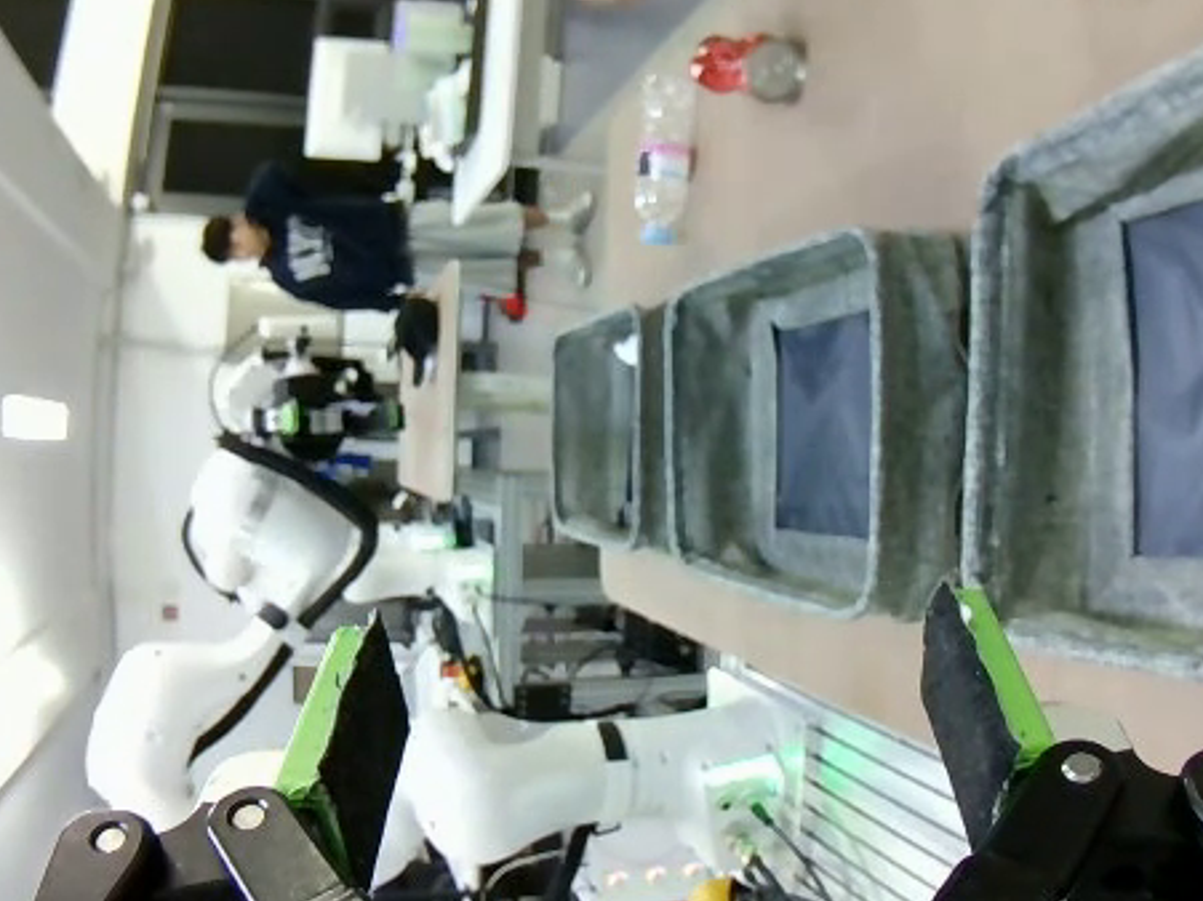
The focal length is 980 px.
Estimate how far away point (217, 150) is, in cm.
571.4
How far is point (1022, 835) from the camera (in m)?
0.087
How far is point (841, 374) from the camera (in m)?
0.671
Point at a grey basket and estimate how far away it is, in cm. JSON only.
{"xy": [897, 278], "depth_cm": 51.5}
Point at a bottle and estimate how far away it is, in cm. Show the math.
Position in the image: (668, 97)
Endpoints: (660, 244), (669, 77)
Size in the image = sqrt((669 - 660)^2 + (244 - 77)^2) = 167 px
Physical size ≈ 17.0 cm
Depth = focal length * physical size / size in the image = 980 * 17.0 / 167 = 99.8 cm
